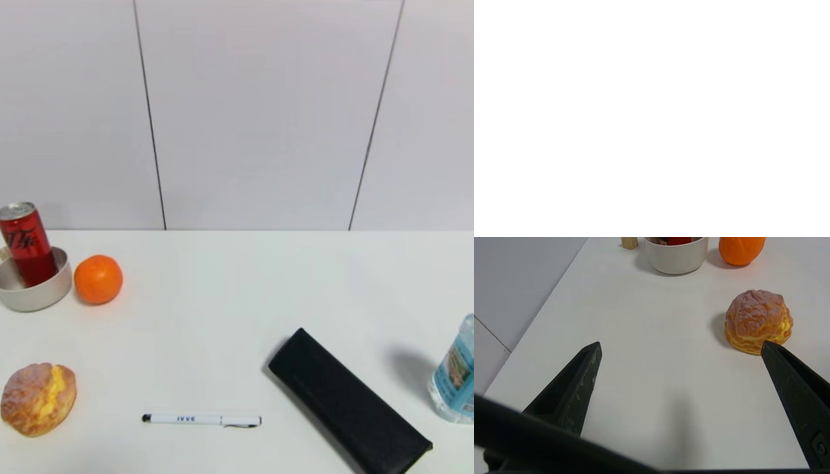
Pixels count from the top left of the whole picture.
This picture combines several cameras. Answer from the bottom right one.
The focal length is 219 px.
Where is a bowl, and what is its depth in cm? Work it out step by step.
Pixel: (677, 258)
Edges: (645, 252), (707, 252)
Span in the image = 707 - 645 = 62 px
True span ≈ 10.4 cm
Distance from the camera = focal length · true span / span in the image = 219 · 10.4 / 62 = 36.7 cm
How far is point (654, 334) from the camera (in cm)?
29.3
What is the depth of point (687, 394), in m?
0.231
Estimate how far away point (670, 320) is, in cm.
30.8
